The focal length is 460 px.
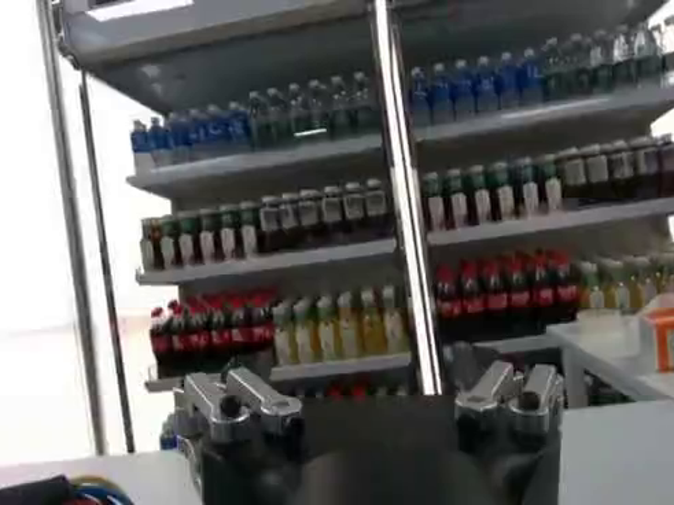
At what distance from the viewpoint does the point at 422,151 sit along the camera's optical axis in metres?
1.563

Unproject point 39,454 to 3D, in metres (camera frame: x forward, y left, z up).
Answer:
(2.340, 1.522, -1.035)

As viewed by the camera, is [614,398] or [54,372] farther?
[54,372]

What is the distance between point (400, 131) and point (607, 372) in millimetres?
820

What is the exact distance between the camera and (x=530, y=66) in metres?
1.453

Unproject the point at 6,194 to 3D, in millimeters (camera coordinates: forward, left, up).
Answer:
(2353, 1675, 294)

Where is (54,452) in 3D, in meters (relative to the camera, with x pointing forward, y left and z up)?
(2.325, 1.436, -1.015)

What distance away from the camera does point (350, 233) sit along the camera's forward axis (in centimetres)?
152.8

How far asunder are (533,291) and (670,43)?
898mm

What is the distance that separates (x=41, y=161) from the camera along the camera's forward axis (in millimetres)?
2329

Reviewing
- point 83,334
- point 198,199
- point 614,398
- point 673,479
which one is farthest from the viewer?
point 83,334

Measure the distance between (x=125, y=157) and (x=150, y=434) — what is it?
4.441 feet

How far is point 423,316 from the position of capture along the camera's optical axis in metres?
1.292

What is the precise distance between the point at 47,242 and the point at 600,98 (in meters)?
2.503

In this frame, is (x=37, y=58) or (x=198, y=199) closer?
(x=198, y=199)

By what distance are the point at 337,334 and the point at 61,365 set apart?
1.663m

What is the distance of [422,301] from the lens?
129.0cm

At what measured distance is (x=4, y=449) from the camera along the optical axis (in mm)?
2369

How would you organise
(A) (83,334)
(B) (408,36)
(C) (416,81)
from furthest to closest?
1. (A) (83,334)
2. (B) (408,36)
3. (C) (416,81)

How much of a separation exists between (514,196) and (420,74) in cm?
49.9

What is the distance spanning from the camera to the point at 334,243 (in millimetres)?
1531

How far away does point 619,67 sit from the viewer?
1413 millimetres

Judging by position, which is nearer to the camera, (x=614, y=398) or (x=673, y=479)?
(x=673, y=479)
